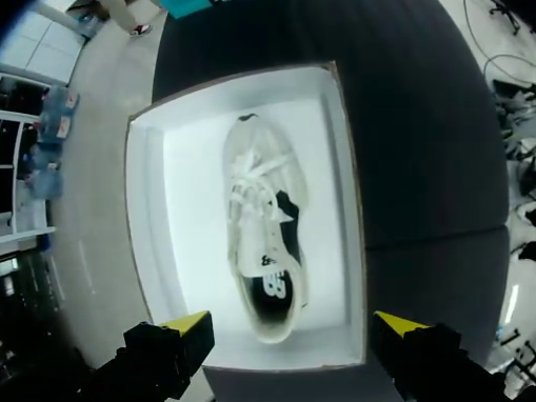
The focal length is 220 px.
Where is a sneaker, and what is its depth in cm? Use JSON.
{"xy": [266, 194], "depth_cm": 24.2}
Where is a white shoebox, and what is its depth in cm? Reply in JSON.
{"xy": [178, 220], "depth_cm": 33.4}
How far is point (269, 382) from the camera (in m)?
0.371
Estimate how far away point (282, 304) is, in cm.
29.6
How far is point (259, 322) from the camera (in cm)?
24.8
